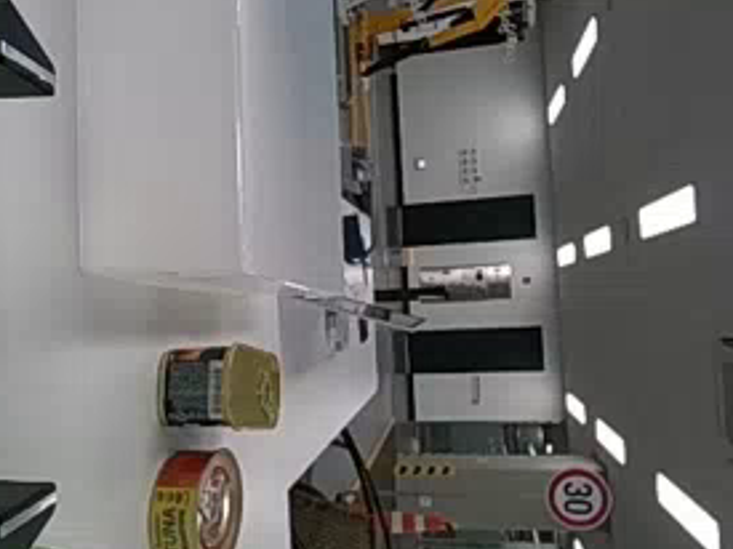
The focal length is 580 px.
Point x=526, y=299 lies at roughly 32 feet from the camera.
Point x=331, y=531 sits 5 feet from the camera.
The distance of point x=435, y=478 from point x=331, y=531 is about 22 feet.
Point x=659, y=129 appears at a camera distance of 17 feet.
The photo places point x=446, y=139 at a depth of 33 feet.
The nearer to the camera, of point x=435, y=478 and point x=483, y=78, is point x=435, y=478.
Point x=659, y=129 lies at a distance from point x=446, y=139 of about 17 feet.
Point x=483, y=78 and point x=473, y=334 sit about 14 feet from each other.
